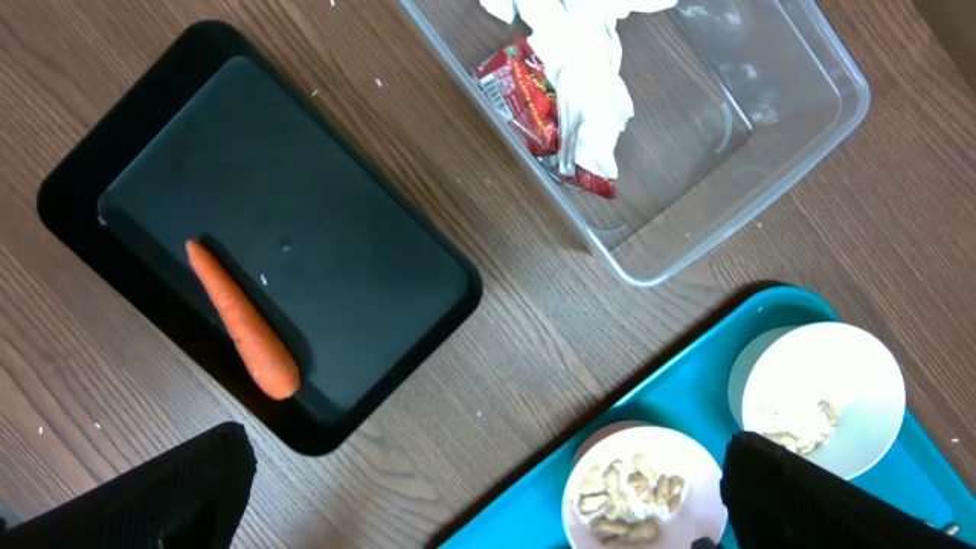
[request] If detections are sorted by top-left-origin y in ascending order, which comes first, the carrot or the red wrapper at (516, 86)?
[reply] the red wrapper
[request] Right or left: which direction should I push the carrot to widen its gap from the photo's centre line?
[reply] left
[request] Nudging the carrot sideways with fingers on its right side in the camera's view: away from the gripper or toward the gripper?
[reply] away from the gripper
